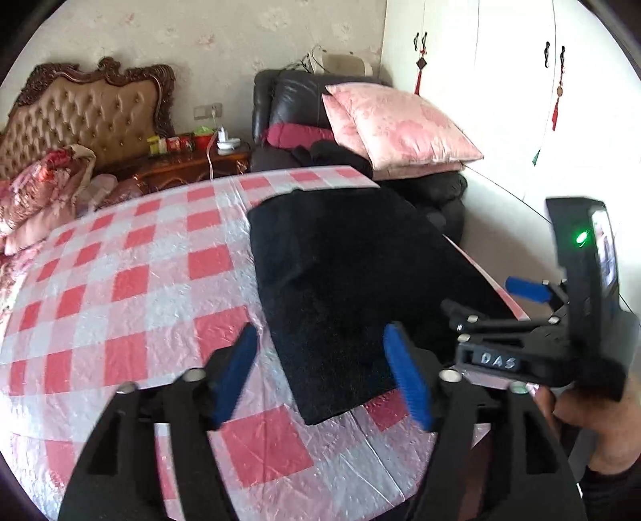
what is distance of point (279,444) to the camera
5.9 inches
what is distance of point (345,239) to the camera
10.5 inches
what is distance of point (309,476) to the camera
5.2 inches
what is distance of point (484,132) to the camera
31.0 inches
what is distance of point (393,450) to the camera
5.9 inches
what is distance of point (267,407) to the camera
6.7 inches
How far away does point (302,57) sit from the point where this was shot?
41.9 inches
